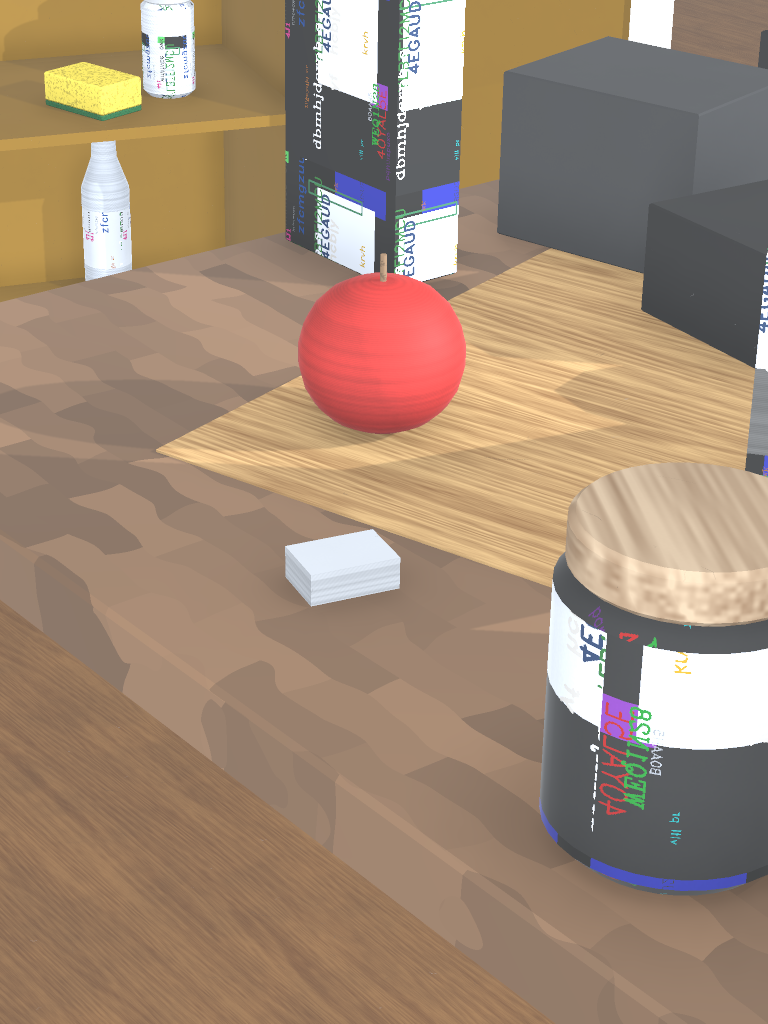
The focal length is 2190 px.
depth at the jar located at [661, 680] (cm) = 54.0
estimated depth of the box located at [622, 142] (cm) = 96.8
range to point [698, 662] (cm) = 53.5
3D distance between the block located at [342, 567] and the box located at [622, 142] (cm) = 33.8
distance between point [662, 49] and the jar located at [661, 680] (cm) = 56.2
camera-to-point [141, 863] distance (cm) = 172.6
point [753, 168] camera distance (cm) = 99.1
far object point [608, 810] vs the block located at [342, 567] = block located at [342, 567]
